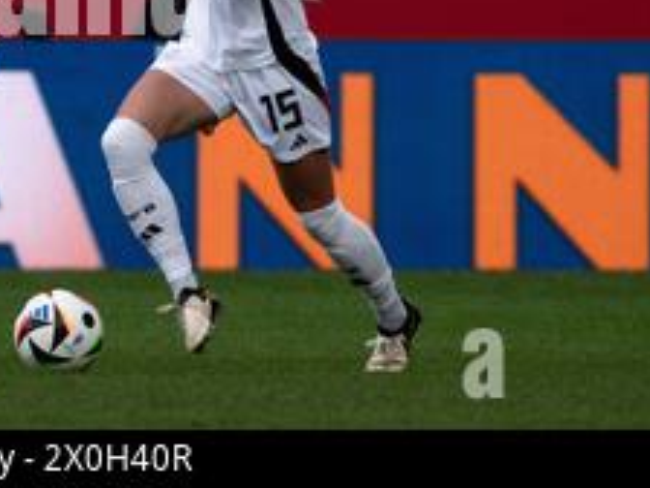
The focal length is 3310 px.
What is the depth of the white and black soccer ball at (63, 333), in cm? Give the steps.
Endpoints: (12, 328), (104, 328)
Physical size: about 28.2 cm
Size in pixels = 104 - 12 = 92 px
Depth = focal length * physical size / size in pixels = 3310 * 28.2 / 92 = 1014.6 cm
